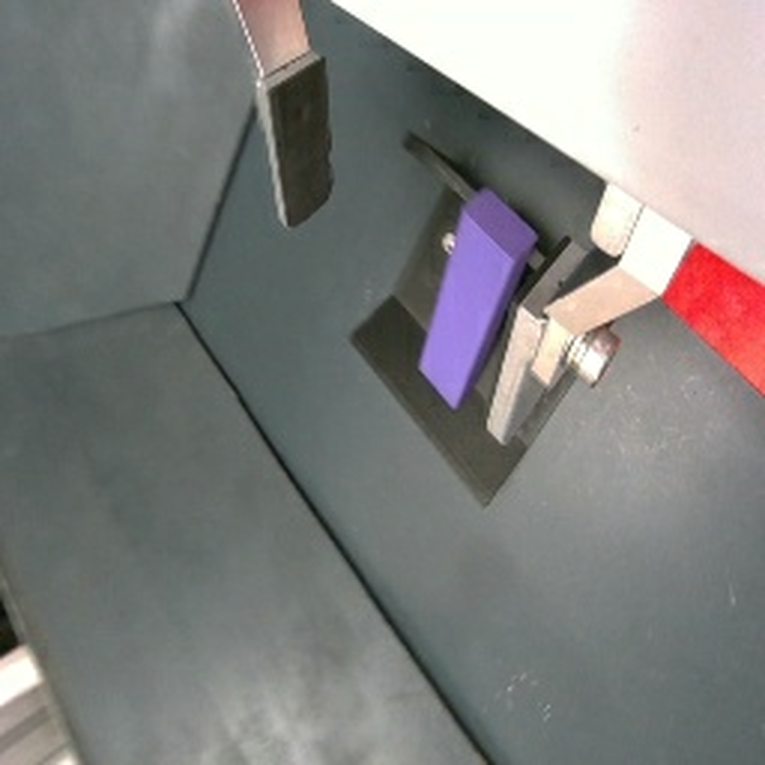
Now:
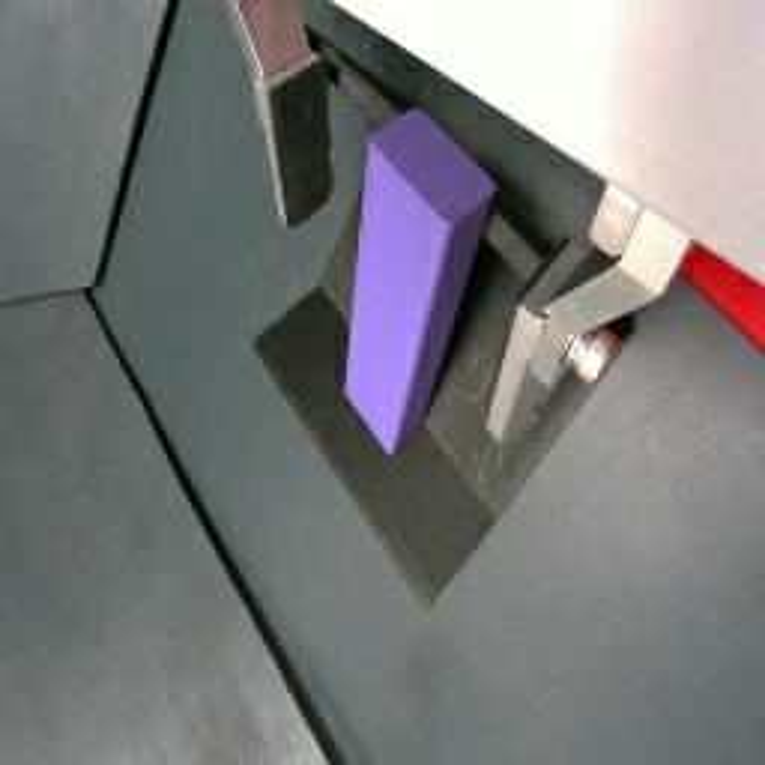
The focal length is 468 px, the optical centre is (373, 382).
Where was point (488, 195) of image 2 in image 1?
[532, 241]
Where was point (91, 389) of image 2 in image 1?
[190, 381]
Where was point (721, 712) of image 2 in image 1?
[674, 556]
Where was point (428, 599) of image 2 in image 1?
[486, 499]
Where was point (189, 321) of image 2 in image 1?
[276, 323]
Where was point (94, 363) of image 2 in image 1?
[190, 360]
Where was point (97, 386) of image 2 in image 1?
[194, 379]
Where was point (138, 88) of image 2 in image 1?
[234, 144]
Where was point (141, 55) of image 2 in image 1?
[238, 120]
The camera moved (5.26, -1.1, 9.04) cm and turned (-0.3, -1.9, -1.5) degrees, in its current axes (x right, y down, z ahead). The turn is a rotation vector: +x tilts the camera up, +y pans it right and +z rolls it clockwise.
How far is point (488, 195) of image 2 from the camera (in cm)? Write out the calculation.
In image 1: (532, 241)
Lens distortion: small, but non-square pixels can throw off triangulation
Estimated depth ~ 12.4 cm
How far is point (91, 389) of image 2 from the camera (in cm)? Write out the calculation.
In image 1: (190, 381)
Lens distortion: small
Without the rotation = (190, 381) rotated by (0.3, 1.9, 1.5) degrees = (208, 374)
Parallax in x = 208 - 91 = 117 px
Pixels from centre = 208 - 373 = -165 px
Depth = (focal length * move right - pixels from centre * move ahead) / parallax = (468 * 5.26 - (-165) * 9.04) / 117 = (2461.68 - (-1491.6)) / 117 = 3953.28 / 117 = 33.8 cm
